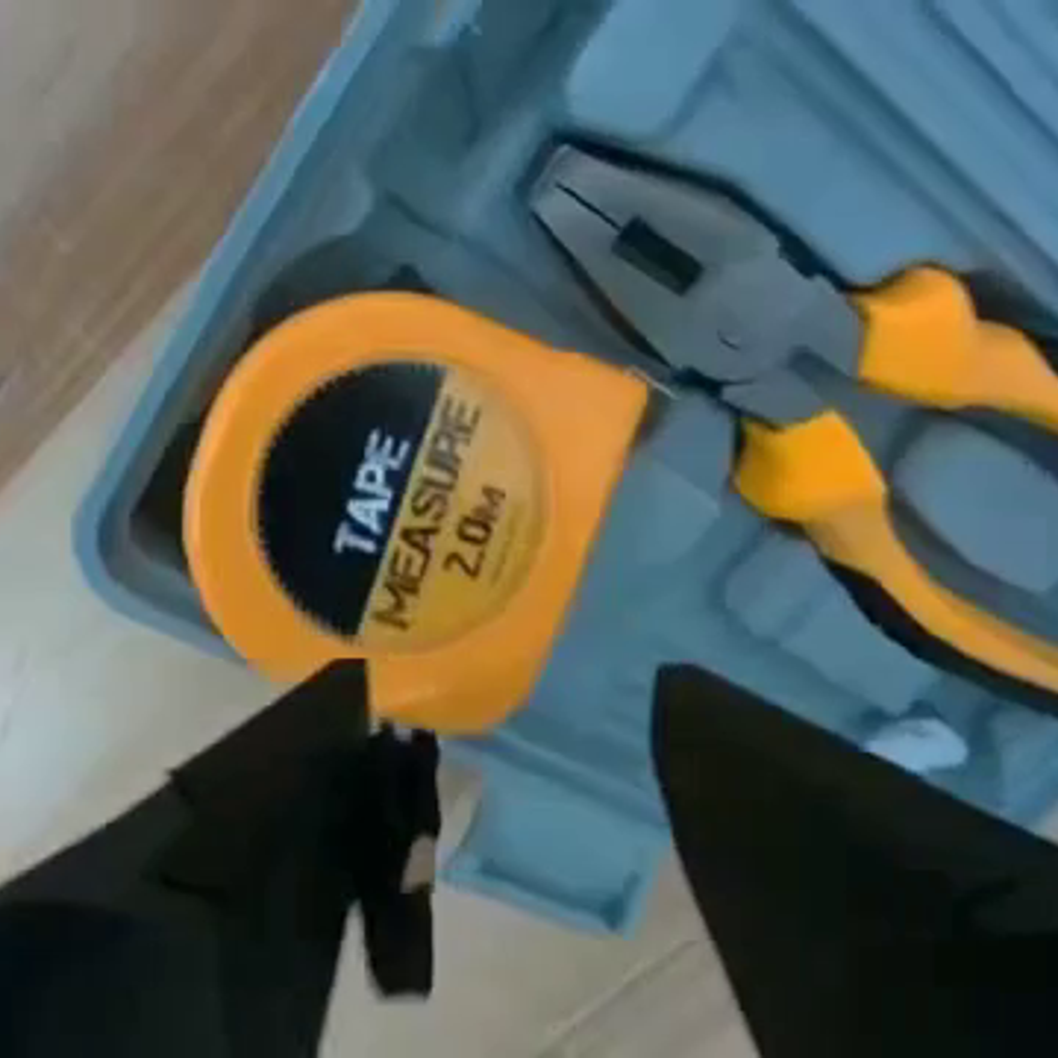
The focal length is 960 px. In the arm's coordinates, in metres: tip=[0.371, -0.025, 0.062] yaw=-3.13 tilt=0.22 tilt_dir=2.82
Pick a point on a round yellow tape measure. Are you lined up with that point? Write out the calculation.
Round yellow tape measure: pixel (386, 506)
Where the gripper would land: (474, 592)
Offset right in the picture ≈ -0.012 m
Offset up in the picture ≈ 0.012 m
Picture right, in the arm's axes = (cos(yaw), sin(yaw)) = (cos(-3.13), sin(-3.13)) = (-1.000, -0.012)
Picture up, in the arm's axes = (-sin(yaw), cos(yaw)) = (0.012, -1.000)
Move = offset right × picture right + offset up × picture up = -0.012 × (-1.000, -0.012) + 0.012 × (0.012, -1.000) = (0.012, -0.012) m
Goal = tip + move = (0.371, -0.025) + (0.012, -0.012) = (0.383, -0.037) m
Distance to move = √(0.012² + (-0.012)²) = 0.017 m
Lined up (within 0.02 m)? 0.017 < 0.02, so yes
